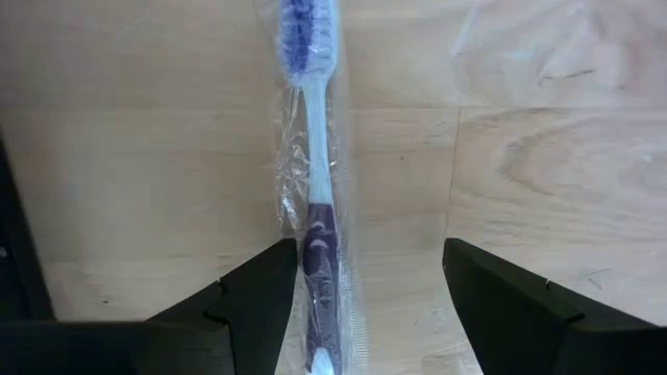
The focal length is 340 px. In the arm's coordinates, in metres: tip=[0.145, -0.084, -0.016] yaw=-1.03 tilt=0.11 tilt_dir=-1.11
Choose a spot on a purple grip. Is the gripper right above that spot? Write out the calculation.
Purple grip: pixel (320, 244)
Going straight down, the gripper lands at: (367, 249)
Error right in the image ≈ -0.016 m
Error up in the image ≈ 0.007 m
Image right, in the arm's axes = (cos(yaw), sin(yaw)) = (cos(-1.03), sin(-1.03)) = (0.515, -0.857)
Image up, in the arm's axes = (-sin(yaw), cos(yaw)) = (0.857, 0.515)
Move = error right × image right + error up × image up = -0.016 × (0.515, -0.857) + 0.007 × (0.857, 0.515) = (-0.002, 0.017) m
Target = tip + move = (0.145, -0.084) + (-0.002, 0.017) = (0.143, -0.067) m
Length of the move = √((-0.002)² + 0.017²) = 0.017 m
Lined up (within 0.02 m)? 0.017 < 0.02, so yes
